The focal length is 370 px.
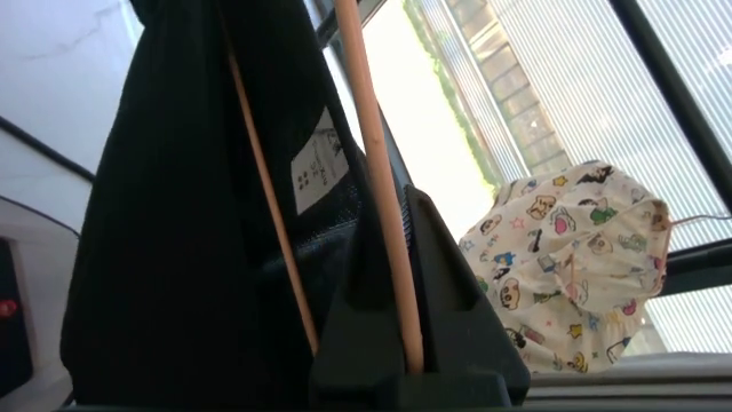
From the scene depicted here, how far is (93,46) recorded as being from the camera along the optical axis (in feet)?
3.15

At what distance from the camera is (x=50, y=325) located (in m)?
0.68

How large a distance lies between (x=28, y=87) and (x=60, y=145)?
15.3 centimetres

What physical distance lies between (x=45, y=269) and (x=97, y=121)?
1.271 feet

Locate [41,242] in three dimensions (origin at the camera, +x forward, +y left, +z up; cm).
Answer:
(73.7, 64.5, -7.3)

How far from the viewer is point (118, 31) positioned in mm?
1026

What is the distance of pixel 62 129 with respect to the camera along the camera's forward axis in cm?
86.0

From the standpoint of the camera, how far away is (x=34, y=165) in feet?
2.65

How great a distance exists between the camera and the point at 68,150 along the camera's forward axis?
85.6 cm

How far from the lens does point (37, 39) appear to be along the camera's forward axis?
35.04 inches

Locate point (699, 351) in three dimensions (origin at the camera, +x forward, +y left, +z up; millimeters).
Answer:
(1493, -1379, -599)

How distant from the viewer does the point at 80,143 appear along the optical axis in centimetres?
87.2

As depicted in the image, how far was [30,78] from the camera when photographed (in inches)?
33.77

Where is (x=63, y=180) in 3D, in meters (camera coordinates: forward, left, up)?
(0.831, 0.677, 0.057)
